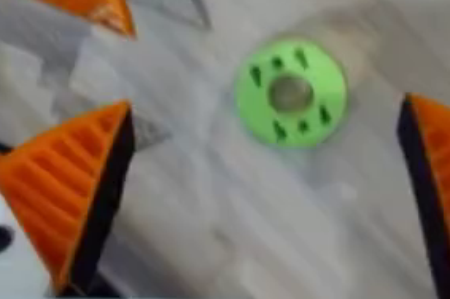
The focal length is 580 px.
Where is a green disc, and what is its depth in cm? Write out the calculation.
Location: (291, 81)
Endpoints: (236, 93), (345, 93)
Span in the image = 345 - 236 = 109 px
Physical span ≈ 8.8 cm
Depth = focal length * physical span / span in the image = 580 * 8.8 / 109 = 46.8 cm
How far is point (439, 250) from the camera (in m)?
0.17
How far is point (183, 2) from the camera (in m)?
0.49
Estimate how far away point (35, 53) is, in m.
0.52
